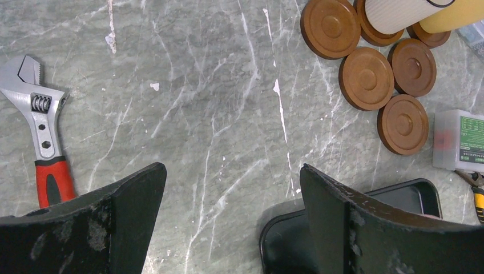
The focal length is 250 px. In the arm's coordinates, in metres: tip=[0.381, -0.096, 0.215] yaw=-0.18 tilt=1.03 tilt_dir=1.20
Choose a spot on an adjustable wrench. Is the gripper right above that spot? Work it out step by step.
Adjustable wrench: pixel (39, 101)
Going straight down, the gripper lands at: (194, 166)
Offset right in the image ≈ -0.182 m
Offset up in the image ≈ 0.073 m
Image right, in the arm's axes = (cos(yaw), sin(yaw)) = (cos(-0.18), sin(-0.18)) = (0.984, -0.179)
Image up, in the arm's axes = (-sin(yaw), cos(yaw)) = (0.179, 0.984)
Move = offset right * image right + offset up * image up = -0.182 * (0.984, -0.179) + 0.073 * (0.179, 0.984) = (-0.166, 0.104) m
Target = tip + move = (0.381, -0.096) + (-0.166, 0.104) = (0.215, 0.008) m
Distance to move = sqrt((-0.166)^2 + 0.104^2) = 0.196 m
Lined up (within 0.02 m)? 0.196 >= 0.02, so no
